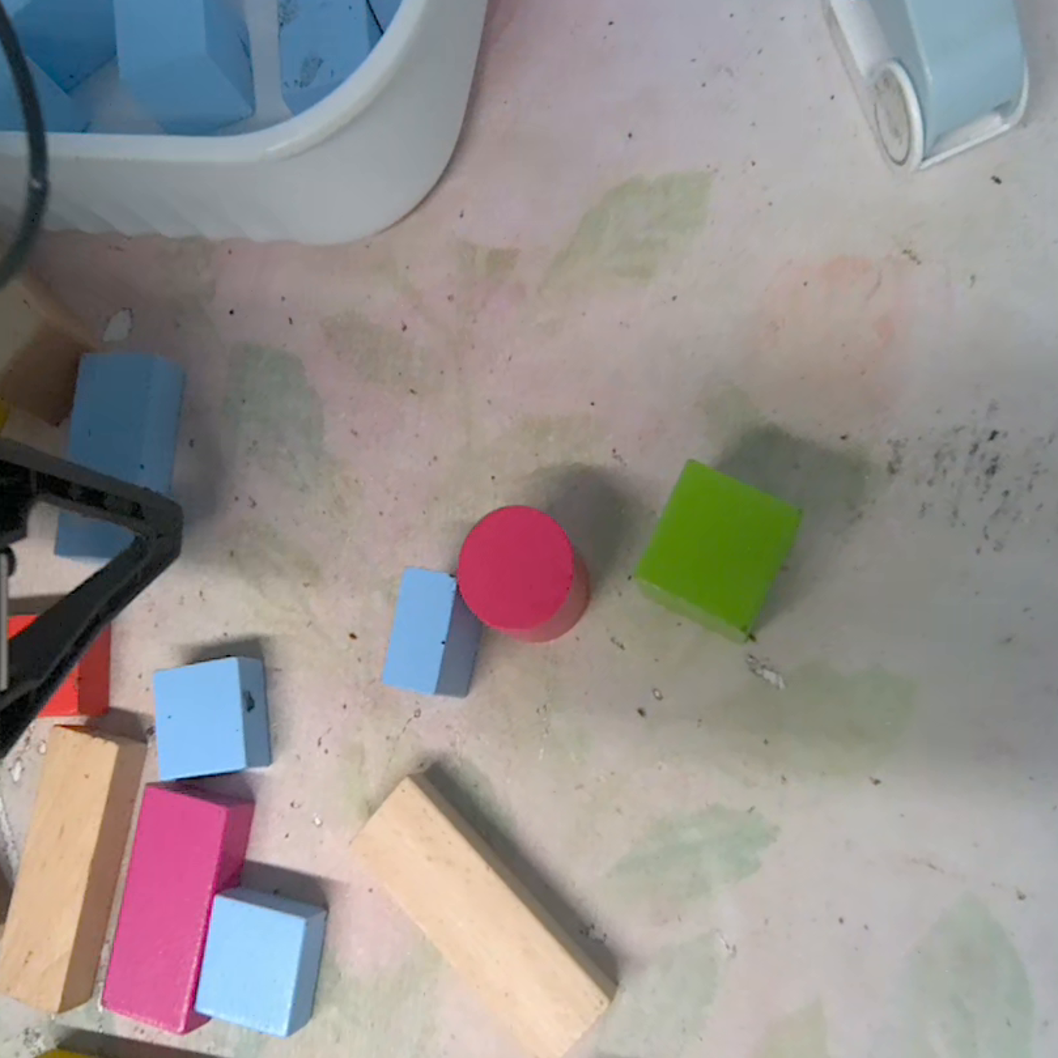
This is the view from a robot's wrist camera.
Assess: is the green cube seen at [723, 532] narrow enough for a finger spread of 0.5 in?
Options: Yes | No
No
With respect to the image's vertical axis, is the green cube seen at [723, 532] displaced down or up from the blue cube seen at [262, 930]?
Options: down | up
up
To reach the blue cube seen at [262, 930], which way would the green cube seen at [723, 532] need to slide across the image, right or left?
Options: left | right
left
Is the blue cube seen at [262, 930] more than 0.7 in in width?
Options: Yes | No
Yes
